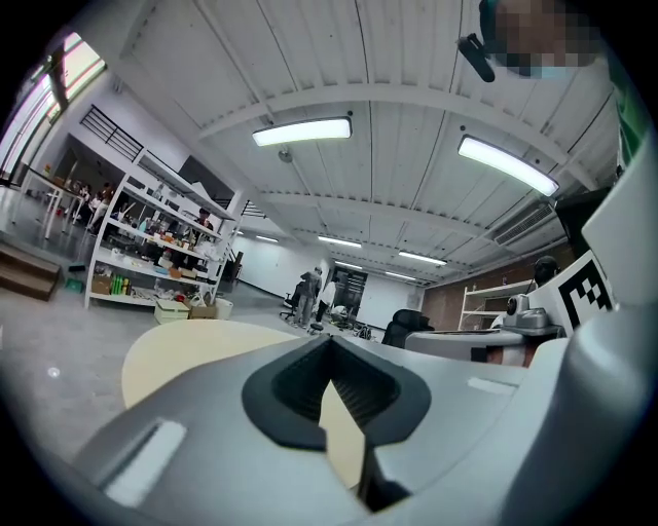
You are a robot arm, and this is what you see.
The z-distance from the camera to point (320, 199) is 3.02 m.
Comparing how far point (380, 228) and point (299, 247) are from the camera, the farther is point (299, 247).
Depth-wise, of point (250, 151) and point (217, 242), the nearer is point (250, 151).
